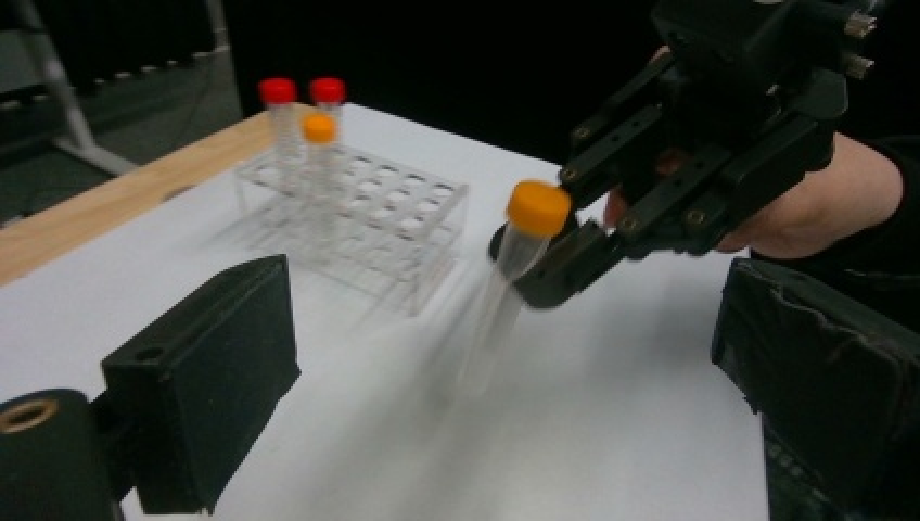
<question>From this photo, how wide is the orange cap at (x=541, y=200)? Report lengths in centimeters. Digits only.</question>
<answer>2.1</answer>
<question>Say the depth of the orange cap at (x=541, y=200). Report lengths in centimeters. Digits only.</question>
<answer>16.6</answer>
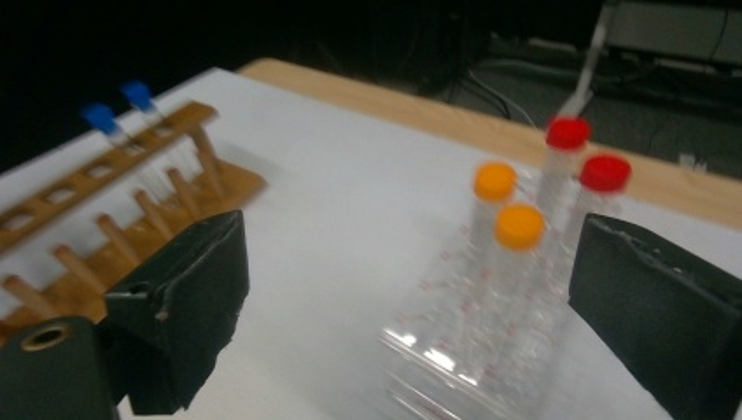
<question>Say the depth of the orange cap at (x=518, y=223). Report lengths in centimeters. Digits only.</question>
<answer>16.8</answer>
